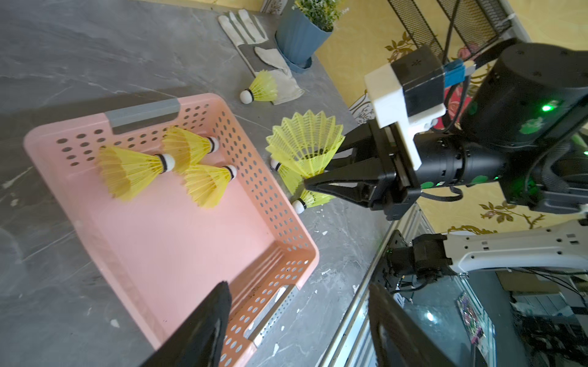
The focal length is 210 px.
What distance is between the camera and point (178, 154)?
0.990ft

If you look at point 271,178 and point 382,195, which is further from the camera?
point 271,178

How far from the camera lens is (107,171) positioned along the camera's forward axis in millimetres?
256

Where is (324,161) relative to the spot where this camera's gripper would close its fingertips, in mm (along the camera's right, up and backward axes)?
(25, 64, -82)

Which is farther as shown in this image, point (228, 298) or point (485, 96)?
point (485, 96)

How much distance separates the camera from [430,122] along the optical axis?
0.490 feet

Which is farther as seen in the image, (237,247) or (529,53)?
(237,247)

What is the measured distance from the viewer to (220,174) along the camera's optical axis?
31.2cm

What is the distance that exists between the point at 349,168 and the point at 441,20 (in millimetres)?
618

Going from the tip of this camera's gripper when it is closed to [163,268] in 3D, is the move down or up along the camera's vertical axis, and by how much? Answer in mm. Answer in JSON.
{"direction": "down", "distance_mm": 62}

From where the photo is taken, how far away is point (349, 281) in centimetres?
44.7

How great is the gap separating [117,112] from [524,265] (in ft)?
2.091

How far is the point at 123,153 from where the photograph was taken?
0.802ft

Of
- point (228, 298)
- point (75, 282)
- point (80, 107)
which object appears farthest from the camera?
point (80, 107)

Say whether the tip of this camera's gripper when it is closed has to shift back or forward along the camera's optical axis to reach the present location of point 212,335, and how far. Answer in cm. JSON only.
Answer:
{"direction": "back", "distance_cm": 1.7}

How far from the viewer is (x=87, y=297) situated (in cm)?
22.4

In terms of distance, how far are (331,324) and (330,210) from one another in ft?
0.701

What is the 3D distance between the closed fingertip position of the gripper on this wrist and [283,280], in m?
0.235

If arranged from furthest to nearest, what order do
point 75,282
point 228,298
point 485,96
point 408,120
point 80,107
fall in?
point 80,107 > point 75,282 > point 485,96 > point 408,120 > point 228,298

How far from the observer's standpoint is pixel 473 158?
18.6cm

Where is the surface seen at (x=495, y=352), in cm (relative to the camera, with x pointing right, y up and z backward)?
(68.6, -56.3, -70.1)

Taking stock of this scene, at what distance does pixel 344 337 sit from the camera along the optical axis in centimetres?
39.1

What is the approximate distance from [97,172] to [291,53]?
1.653ft

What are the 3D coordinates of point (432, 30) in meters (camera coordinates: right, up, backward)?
(0.375, 0.377, -0.559)

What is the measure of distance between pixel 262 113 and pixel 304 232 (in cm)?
28.2

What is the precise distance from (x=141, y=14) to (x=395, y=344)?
564mm

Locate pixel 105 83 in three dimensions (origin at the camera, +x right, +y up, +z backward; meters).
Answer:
(-0.285, 0.132, -0.307)
